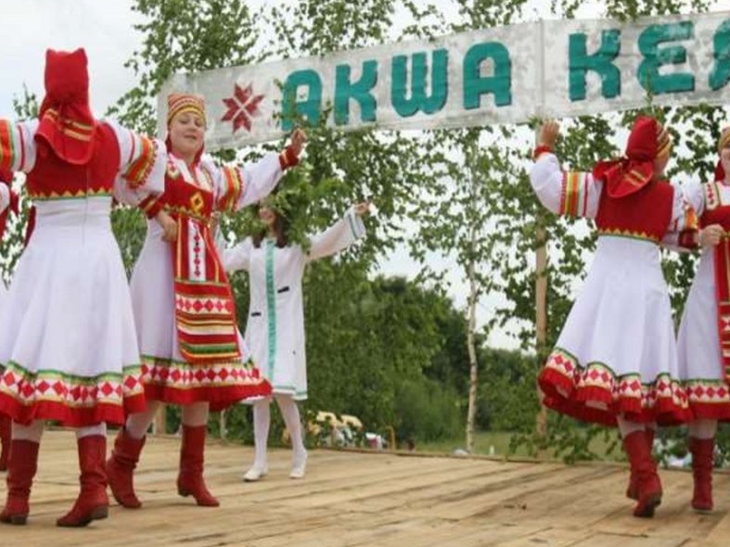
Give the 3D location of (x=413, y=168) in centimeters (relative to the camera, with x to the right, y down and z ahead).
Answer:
(32, -71, 764)

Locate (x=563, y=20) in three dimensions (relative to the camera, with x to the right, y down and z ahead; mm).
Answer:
(1160, -1479, 6662)

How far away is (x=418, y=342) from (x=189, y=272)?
3.82 meters

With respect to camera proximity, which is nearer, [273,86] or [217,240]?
[217,240]

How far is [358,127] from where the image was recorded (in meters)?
7.20

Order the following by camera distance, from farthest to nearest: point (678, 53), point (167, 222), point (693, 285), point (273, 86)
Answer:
point (273, 86), point (678, 53), point (693, 285), point (167, 222)

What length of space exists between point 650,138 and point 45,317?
7.58 ft

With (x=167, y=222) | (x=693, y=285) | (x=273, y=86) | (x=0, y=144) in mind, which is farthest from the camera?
(x=273, y=86)

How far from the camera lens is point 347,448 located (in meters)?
7.11

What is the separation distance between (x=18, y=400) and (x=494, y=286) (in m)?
4.32

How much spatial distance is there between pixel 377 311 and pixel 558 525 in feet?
12.1

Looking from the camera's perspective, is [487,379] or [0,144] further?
[487,379]

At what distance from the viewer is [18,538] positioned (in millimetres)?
2944

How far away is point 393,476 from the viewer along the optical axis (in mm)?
5397

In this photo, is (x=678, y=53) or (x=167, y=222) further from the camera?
(x=678, y=53)

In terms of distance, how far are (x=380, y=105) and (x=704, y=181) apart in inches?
84.1

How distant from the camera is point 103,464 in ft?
11.0

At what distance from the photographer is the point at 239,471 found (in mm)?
5563

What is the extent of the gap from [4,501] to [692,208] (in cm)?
276

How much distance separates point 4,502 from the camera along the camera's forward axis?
3.87 m

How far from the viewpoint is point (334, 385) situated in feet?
23.0

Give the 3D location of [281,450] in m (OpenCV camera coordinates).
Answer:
(-0.52, 1.09, 6.97)

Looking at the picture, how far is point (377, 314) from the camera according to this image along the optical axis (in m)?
7.32
